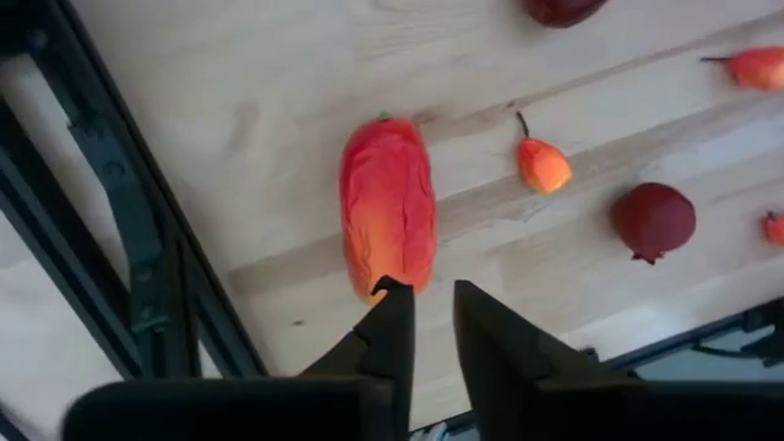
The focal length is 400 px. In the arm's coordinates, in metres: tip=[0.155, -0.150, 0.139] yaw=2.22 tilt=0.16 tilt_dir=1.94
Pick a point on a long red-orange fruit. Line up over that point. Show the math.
Long red-orange fruit: pixel (386, 205)
Where the gripper would land: (384, 184)
Offset right in the image ≈ 0.001 m
Offset up in the image ≈ -0.012 m
Image right, in the arm's axes = (cos(yaw), sin(yaw)) = (cos(2.22), sin(2.22)) = (-0.605, 0.797)
Image up, in the arm's axes = (-sin(yaw), cos(yaw)) = (-0.797, -0.605)
Move = offset right × image right + offset up × image up = 0.001 × (-0.605, 0.797) + (-0.012) × (-0.797, -0.605) = (0.009, 0.008) m
New position = tip + move = (0.155, -0.150) + (0.009, 0.008) = (0.164, -0.142) m
Length of the move = √(0.009² + 0.008²) = 0.012 m
Lined up before the move (within 0.02 m)? 0.012 < 0.02, so yes
